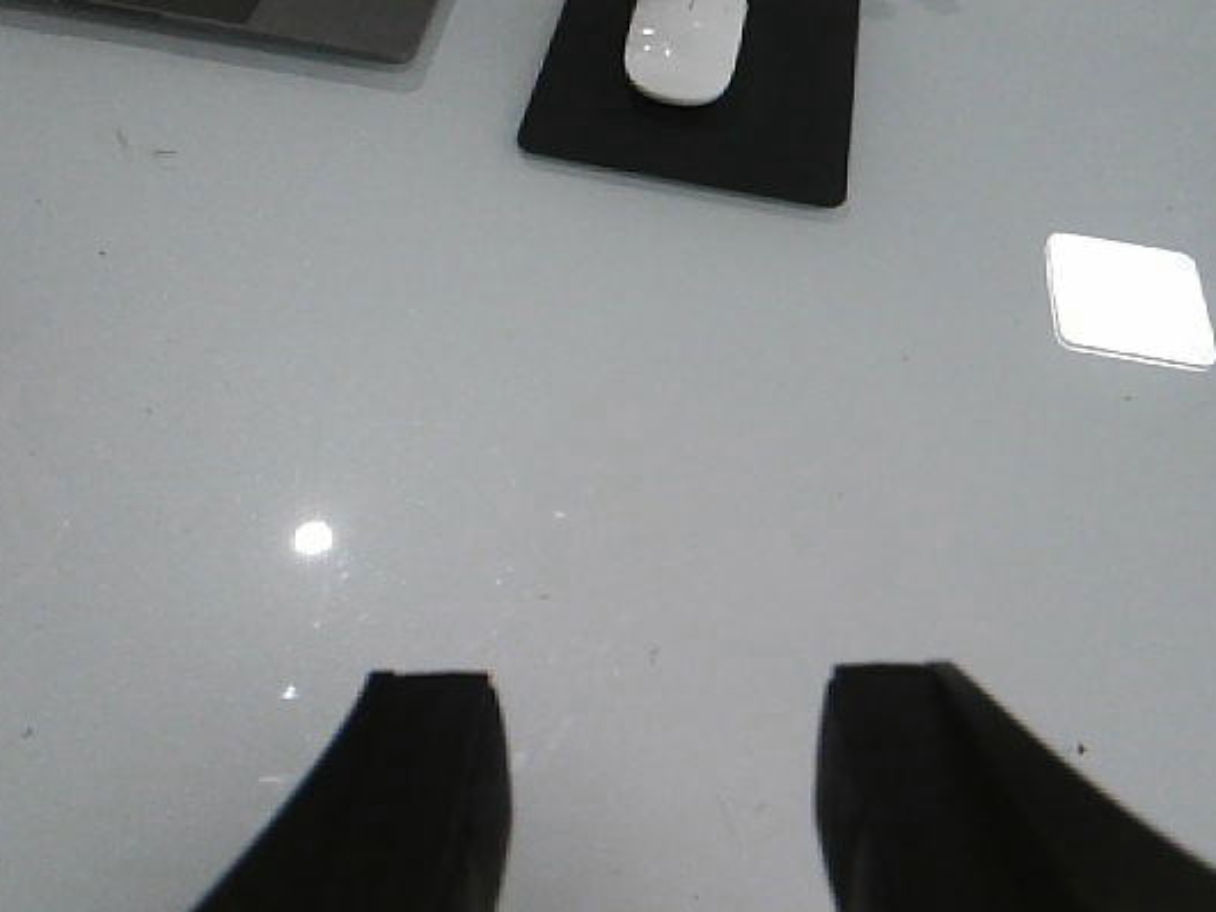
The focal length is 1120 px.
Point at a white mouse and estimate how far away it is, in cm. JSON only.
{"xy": [685, 26], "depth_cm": 58.9}
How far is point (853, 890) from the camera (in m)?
0.098
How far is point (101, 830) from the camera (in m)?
0.343
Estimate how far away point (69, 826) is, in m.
0.342
